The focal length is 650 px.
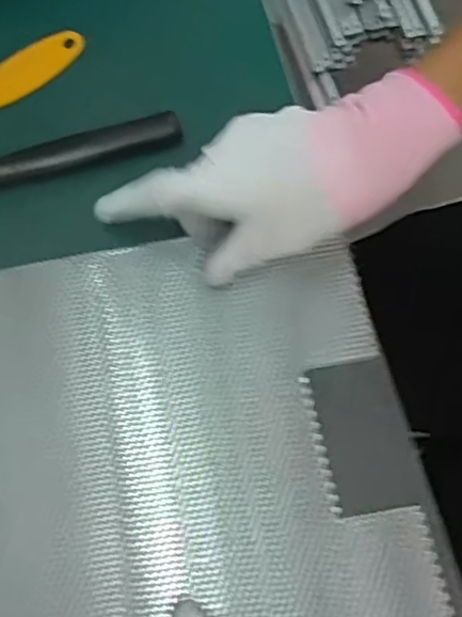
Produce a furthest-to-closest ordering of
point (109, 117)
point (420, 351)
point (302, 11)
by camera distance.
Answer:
point (302, 11) > point (420, 351) > point (109, 117)

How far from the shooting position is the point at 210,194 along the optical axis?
0.323 m

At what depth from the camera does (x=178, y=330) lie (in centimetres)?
37.2

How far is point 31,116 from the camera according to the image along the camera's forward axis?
41.0 centimetres

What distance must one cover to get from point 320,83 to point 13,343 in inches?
15.02

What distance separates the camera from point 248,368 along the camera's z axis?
0.368 metres

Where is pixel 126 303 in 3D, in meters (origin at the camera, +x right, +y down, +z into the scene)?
(-0.061, -0.003, 0.373)

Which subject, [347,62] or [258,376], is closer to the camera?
[258,376]

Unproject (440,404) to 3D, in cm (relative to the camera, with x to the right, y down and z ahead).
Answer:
(14.7, 6.6, 50.1)

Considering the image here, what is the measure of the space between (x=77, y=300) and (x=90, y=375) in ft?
0.142

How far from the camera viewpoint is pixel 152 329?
37.2 centimetres

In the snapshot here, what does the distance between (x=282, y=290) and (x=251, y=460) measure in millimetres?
94

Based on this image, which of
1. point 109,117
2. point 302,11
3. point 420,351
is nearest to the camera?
point 109,117

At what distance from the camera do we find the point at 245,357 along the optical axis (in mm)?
370

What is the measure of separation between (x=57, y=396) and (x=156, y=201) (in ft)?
0.411

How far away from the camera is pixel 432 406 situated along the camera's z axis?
1.644 feet

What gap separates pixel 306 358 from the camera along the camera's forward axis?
37.2 centimetres

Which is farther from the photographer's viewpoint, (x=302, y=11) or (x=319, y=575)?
(x=302, y=11)

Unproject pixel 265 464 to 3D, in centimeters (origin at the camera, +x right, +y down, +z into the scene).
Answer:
(1.6, 8.1, 35.9)

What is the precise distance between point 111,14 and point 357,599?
385 millimetres

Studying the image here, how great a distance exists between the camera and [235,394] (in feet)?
1.201

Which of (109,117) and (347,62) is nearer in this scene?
(109,117)

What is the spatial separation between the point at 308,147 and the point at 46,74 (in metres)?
0.194
